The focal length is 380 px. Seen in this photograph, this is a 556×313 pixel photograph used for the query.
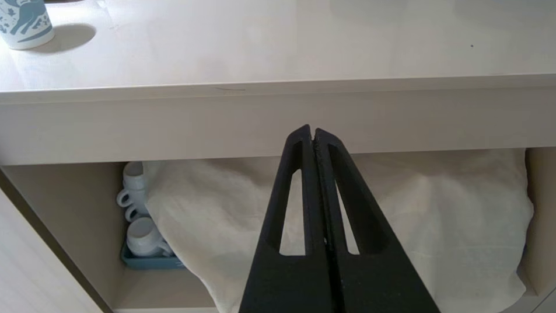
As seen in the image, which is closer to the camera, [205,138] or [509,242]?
[205,138]

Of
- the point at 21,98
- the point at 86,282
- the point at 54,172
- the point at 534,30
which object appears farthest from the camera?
the point at 86,282

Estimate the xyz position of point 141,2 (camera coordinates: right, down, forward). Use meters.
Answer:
(-0.186, -0.211, 0.517)

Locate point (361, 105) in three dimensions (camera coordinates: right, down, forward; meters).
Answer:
(0.083, -0.051, 0.378)

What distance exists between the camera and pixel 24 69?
39.6cm

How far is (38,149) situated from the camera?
1.389 feet

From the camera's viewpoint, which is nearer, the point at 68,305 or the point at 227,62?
the point at 227,62

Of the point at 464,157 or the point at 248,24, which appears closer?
the point at 248,24

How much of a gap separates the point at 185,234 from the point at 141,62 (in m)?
0.381

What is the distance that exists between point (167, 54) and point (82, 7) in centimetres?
19.9

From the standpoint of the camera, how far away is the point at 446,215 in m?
0.653

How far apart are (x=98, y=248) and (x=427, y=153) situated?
23.81 inches

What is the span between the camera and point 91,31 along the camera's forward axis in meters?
0.455

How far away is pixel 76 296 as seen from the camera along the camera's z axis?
0.643 meters

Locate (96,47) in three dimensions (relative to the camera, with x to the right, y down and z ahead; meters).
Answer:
(-0.202, -0.122, 0.424)

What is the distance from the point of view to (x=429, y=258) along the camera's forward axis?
2.204 feet

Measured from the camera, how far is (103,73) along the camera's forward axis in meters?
0.381

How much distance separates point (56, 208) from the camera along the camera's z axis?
55.8cm

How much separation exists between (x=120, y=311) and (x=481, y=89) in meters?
0.712

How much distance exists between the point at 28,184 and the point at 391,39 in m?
0.487

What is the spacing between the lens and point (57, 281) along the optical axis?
0.605m

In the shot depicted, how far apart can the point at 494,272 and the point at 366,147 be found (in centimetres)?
46.7

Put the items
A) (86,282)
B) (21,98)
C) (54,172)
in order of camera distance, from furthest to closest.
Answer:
(86,282)
(54,172)
(21,98)
